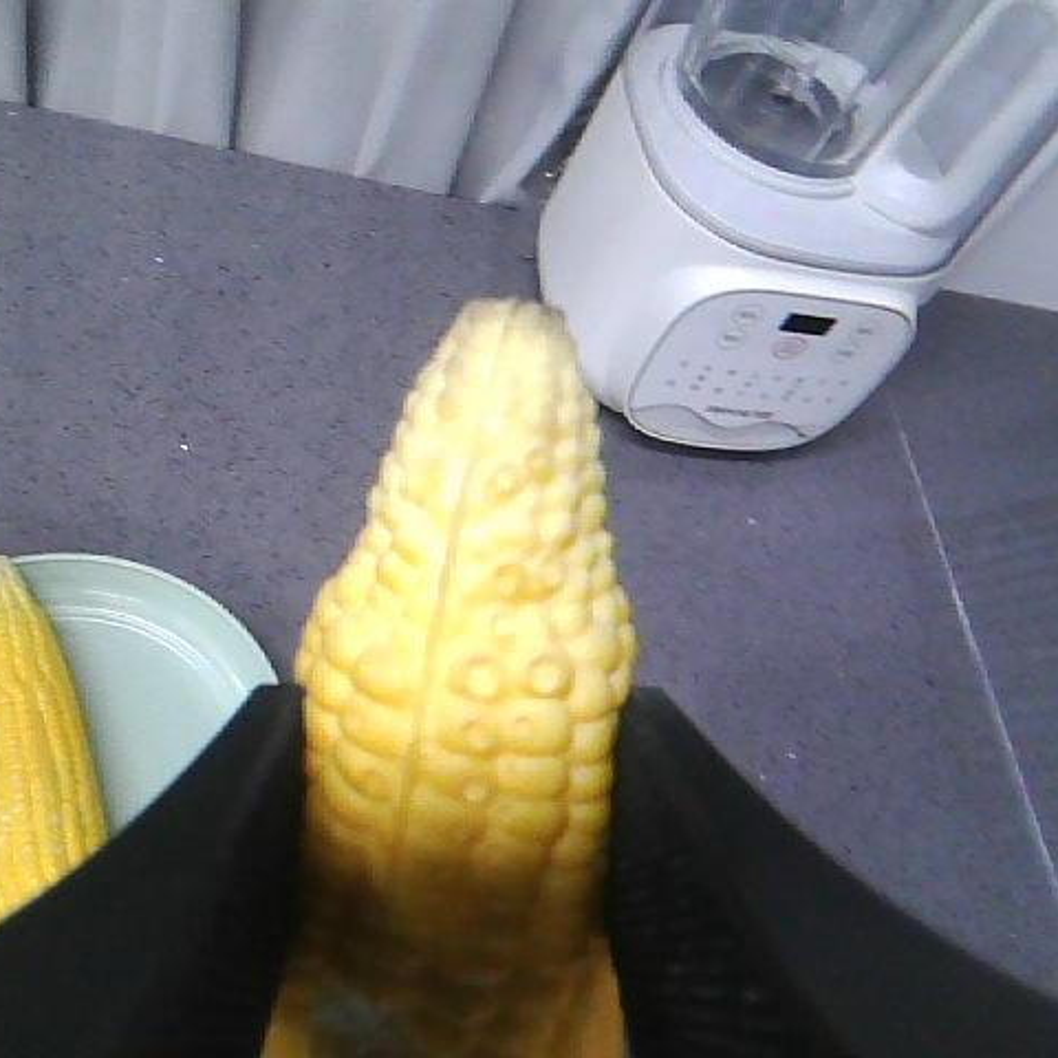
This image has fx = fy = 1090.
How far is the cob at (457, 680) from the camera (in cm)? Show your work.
Actual size ≈ 3.5 cm
Edges: (297, 676), (628, 685)
Size in the image = √((628 - 297)² + (685 - 676)²) = 331 px
Distance = focal length × actual size / size in the image = 1090 × 3.5 / 331 = 11.5 cm
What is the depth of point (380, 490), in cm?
11.7
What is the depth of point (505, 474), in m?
0.11
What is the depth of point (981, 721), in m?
0.63
